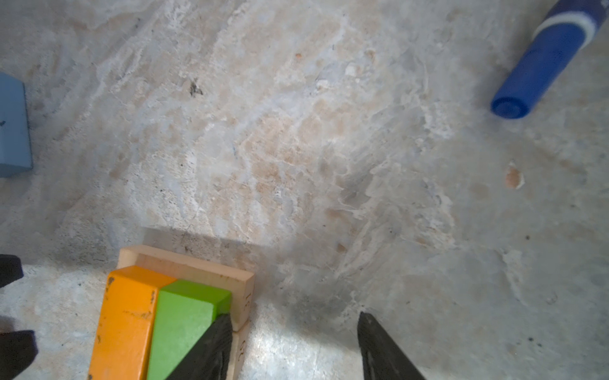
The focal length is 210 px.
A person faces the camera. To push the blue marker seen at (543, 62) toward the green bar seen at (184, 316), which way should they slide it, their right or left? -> Right
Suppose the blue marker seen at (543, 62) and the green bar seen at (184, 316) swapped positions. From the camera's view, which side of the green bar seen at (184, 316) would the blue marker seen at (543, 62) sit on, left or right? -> Left
